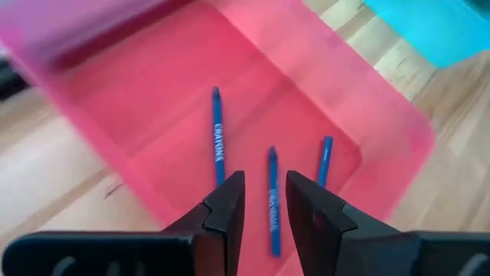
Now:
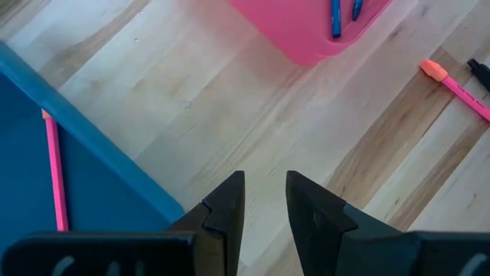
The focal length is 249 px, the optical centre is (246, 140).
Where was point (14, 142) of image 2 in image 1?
out of view
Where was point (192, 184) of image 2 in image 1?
out of view
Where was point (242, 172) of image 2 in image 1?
on the gripper
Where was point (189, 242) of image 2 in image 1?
on the gripper
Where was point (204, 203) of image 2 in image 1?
on the gripper
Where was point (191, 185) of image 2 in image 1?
out of view
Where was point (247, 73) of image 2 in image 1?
out of view
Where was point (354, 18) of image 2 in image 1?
hidden
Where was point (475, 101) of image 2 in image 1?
out of view
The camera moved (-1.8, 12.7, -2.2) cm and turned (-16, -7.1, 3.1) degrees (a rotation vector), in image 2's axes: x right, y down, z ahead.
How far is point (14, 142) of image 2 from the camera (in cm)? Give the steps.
Same point in image 1: out of view, so can't triangulate
Depth by eye ≈ 20.3 cm
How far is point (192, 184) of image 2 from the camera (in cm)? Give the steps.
Same point in image 1: out of view, so can't triangulate
Depth by eye ≈ 21.4 cm
